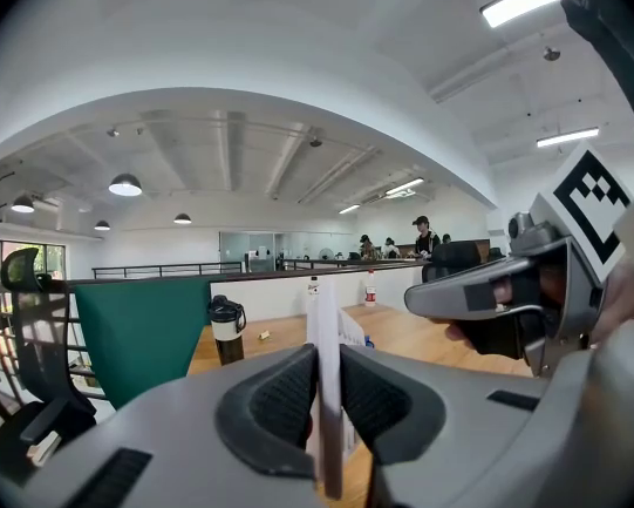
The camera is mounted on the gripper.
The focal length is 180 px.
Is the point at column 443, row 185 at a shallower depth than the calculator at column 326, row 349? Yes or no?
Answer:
No.
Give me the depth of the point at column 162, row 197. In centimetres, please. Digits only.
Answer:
439.3
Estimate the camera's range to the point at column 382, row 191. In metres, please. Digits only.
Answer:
4.870
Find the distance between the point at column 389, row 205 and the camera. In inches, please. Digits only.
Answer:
203.1
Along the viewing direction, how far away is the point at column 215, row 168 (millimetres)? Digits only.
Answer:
3995
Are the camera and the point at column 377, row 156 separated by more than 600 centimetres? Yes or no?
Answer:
No.
